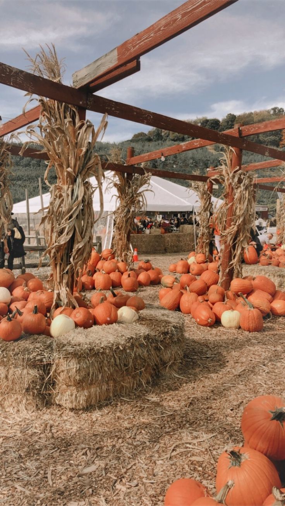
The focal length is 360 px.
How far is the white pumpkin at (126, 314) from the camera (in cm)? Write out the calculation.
Endpoints: (117, 315), (138, 315)
True span ≈ 18.4 cm
Span in pixels = 138 - 117 = 21 px
Distance from the camera = focal length · true span / span in pixels = 360 · 18.4 / 21 = 315.4 cm
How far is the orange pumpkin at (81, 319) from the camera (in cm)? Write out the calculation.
Endpoints: (70, 317), (93, 317)
True span ≈ 19.2 cm
Span in pixels = 93 - 70 = 23 px
Distance from the camera = focal length · true span / span in pixels = 360 · 19.2 / 23 = 300.5 cm
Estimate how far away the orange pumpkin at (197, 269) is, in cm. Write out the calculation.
Endpoints: (189, 269), (204, 269)
True span ≈ 29.5 cm
Span in pixels = 204 - 189 = 15 px
Distance from the camera = focal length · true span / span in pixels = 360 · 29.5 / 15 = 708.0 cm
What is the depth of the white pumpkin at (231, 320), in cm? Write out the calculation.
Endpoints: (220, 319), (240, 319)
True span ≈ 23.7 cm
Span in pixels = 240 - 220 = 20 px
Distance from the camera = focal length · true span / span in pixels = 360 · 23.7 / 20 = 426.6 cm
